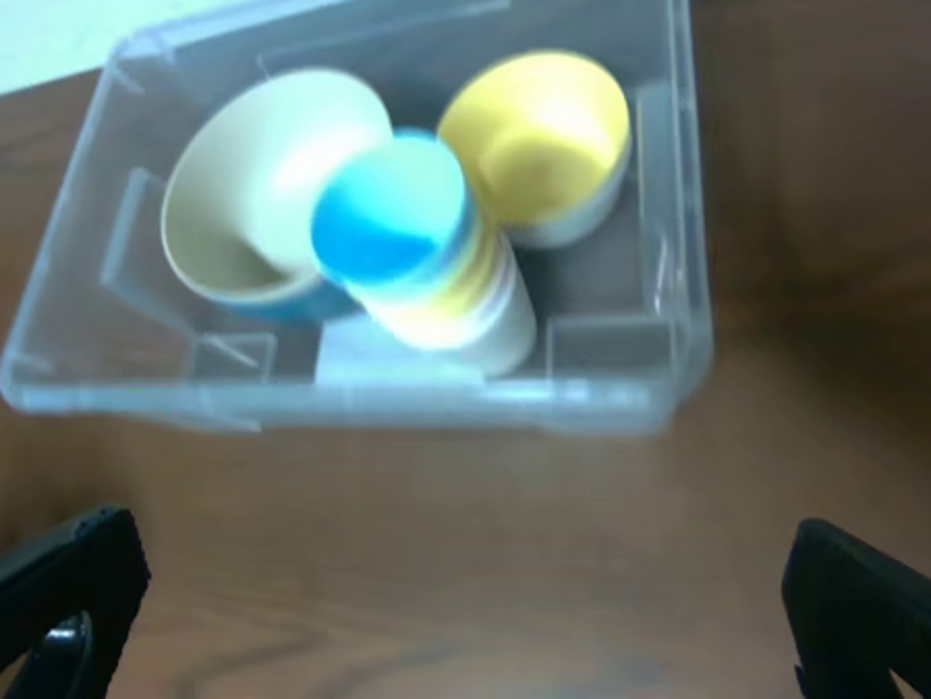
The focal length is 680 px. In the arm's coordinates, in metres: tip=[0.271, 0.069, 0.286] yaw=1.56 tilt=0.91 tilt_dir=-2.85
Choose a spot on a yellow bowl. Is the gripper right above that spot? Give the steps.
Yellow bowl: pixel (535, 119)
Where the gripper would land: (659, 610)
Offset right in the picture ≈ -0.039 m
Offset up in the picture ≈ 0.295 m
Picture right, in the arm's axes = (cos(yaw), sin(yaw)) = (cos(1.56), sin(1.56)) = (0.011, 1.000)
Picture up, in the arm's axes = (-sin(yaw), cos(yaw)) = (-1.000, 0.011)
Move = offset right × picture right + offset up × picture up = -0.039 × (0.011, 1.000) + 0.295 × (-1.000, 0.011) = (-0.295, -0.036) m
Target = tip + move = (0.271, 0.069) + (-0.295, -0.036) = (-0.024, 0.033) m
Distance to move = √((-0.295)² + (-0.036)²) = 0.297 m
Lined up (within 0.02 m)? 0.297 ≥ 0.02, so no
